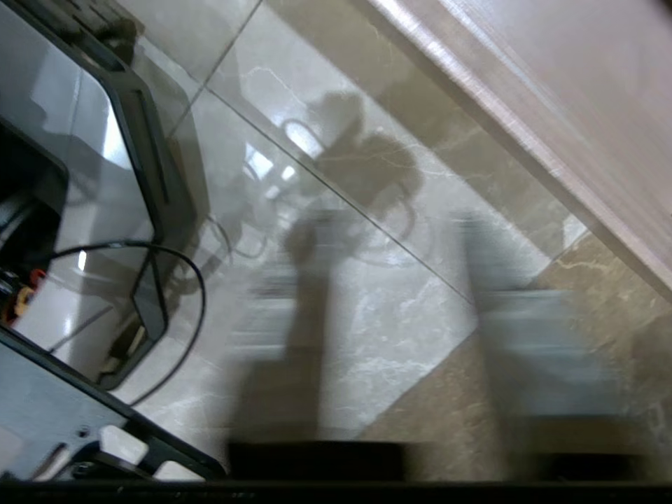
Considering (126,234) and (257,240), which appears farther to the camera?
(257,240)

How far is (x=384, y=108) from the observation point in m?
0.634

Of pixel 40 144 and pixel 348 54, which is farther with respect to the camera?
pixel 348 54

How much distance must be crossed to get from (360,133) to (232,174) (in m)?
0.191

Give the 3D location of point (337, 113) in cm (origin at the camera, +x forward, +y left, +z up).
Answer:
(63.8, -0.3, 19.4)

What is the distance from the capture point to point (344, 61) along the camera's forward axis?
62.0 cm

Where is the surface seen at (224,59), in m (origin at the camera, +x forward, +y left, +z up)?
(0.628, 0.152, 0.263)

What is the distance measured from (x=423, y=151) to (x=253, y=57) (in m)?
0.269

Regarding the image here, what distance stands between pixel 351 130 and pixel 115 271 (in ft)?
1.153

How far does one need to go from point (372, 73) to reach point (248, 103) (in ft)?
0.583

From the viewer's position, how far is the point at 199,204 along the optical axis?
672 millimetres

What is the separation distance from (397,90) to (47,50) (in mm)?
406

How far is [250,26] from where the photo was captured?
612 mm

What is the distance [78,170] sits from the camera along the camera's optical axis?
1.444 feet

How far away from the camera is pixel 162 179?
0.502 metres

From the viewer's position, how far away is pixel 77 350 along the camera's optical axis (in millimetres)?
497

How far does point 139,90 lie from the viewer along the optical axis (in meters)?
0.465

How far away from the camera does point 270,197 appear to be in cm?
65.5

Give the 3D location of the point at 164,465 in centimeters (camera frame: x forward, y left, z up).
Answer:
(30.8, 11.5, -14.4)

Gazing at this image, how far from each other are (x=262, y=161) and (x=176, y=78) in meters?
0.160

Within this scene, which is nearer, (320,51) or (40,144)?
(40,144)
